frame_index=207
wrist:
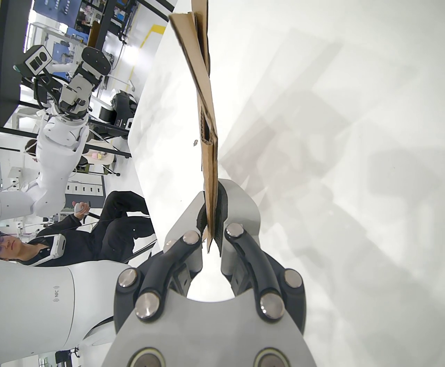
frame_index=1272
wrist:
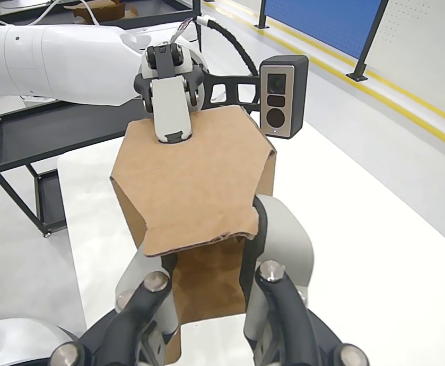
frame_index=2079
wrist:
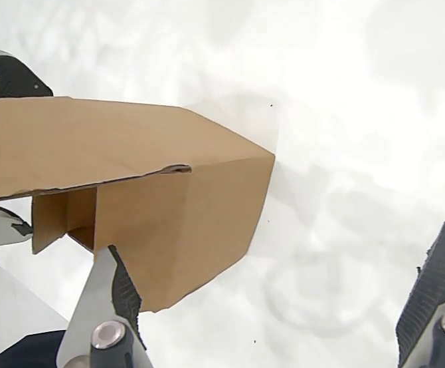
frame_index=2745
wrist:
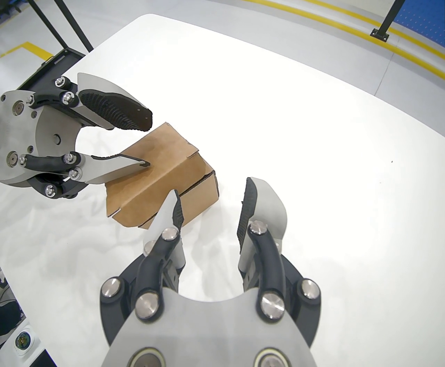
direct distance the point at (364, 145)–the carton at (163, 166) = 0.282 m
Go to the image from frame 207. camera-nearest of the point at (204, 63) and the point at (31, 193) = The point at (204, 63)
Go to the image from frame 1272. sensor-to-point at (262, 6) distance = 3.009 m
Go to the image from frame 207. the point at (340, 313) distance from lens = 0.138 m
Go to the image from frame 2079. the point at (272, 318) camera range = 0.233 m
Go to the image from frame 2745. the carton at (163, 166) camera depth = 0.145 m
